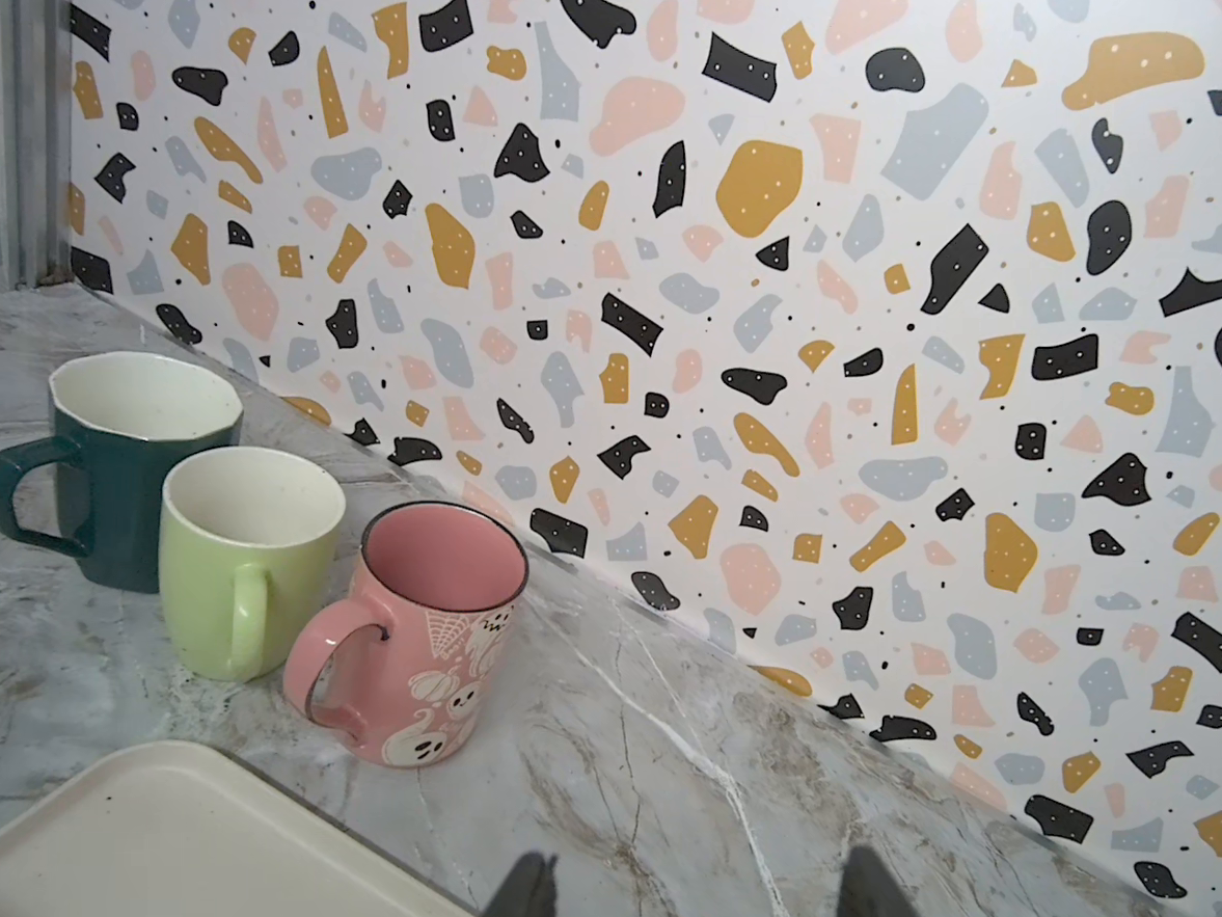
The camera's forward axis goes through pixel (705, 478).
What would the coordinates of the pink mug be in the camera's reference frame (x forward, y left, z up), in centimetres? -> (41.4, 15.3, -5.0)
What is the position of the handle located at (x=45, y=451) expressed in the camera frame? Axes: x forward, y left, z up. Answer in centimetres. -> (33.9, 31.6, 1.6)
